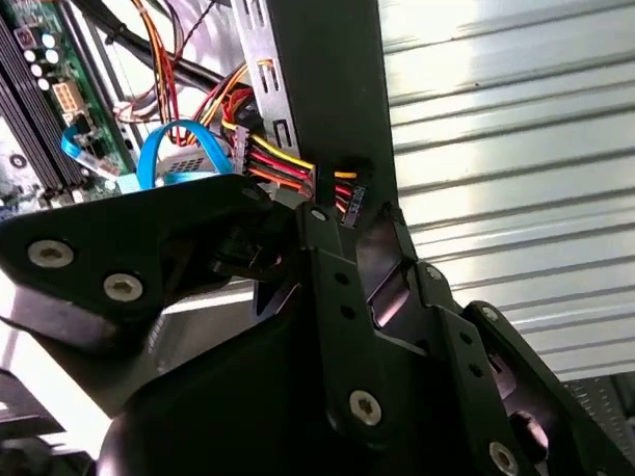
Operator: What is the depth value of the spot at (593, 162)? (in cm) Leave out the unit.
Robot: 35.2
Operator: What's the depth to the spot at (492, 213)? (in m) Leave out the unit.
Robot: 0.377
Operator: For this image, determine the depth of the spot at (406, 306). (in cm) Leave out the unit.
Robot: 11.9
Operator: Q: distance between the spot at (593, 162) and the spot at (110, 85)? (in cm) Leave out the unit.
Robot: 39.8
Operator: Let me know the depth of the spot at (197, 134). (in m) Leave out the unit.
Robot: 0.208
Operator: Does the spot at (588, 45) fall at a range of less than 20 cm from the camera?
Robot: No.
